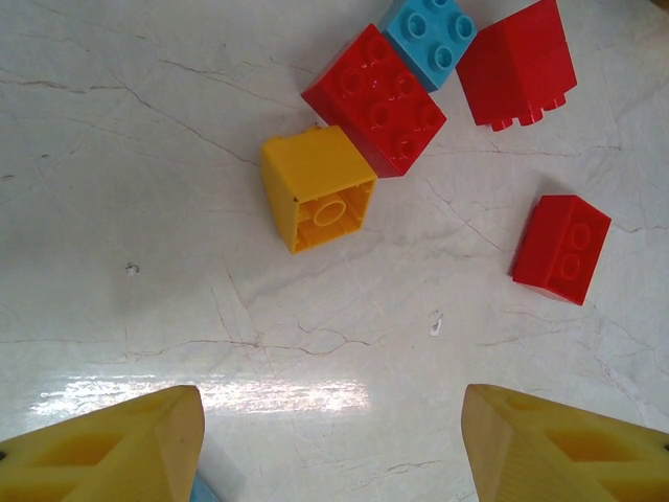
Is the x-value of the yellow brick @ (319, 182) larger than that of the blue lego @ (429, 31) in the image?
No.
Suppose an object were set at the exact midpoint of the yellow brick @ (319, 182) and the blue lego @ (429, 31). Would it show up left of the yellow brick @ (319, 182) in the image?
No.
Suppose a haze effect is added that grows stronger toward the top of the picture; which of the yellow brick @ (319, 182) or the blue lego @ (429, 31) looks hazier?
The blue lego.
In a coordinate system for this image where y increases upward, would the yellow brick @ (319, 182) get a higher y value than the blue lego @ (429, 31)?
No.
